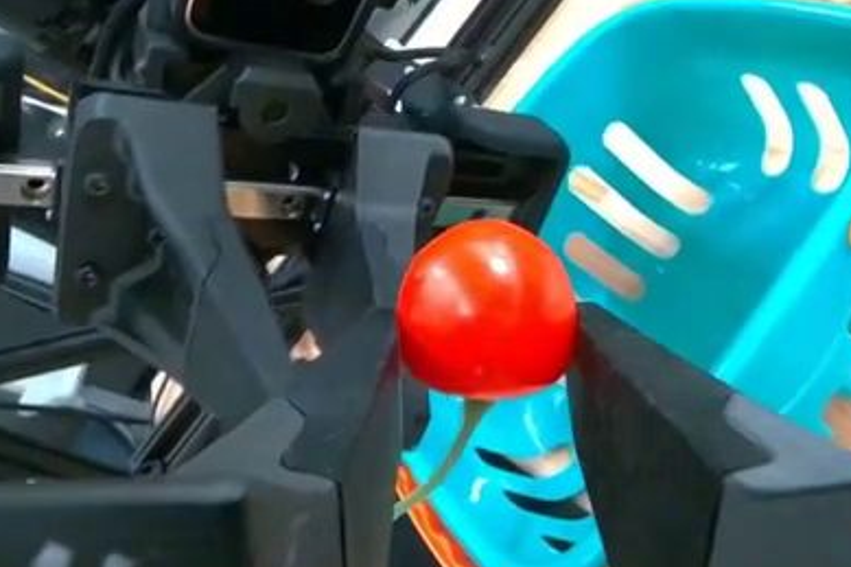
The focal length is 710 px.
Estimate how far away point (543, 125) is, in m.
0.22
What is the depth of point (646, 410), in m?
0.07
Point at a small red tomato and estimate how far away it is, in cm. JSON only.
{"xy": [486, 301], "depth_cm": 9.3}
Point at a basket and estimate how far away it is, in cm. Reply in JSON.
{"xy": [758, 110], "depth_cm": 31.4}
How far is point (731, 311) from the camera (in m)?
0.30
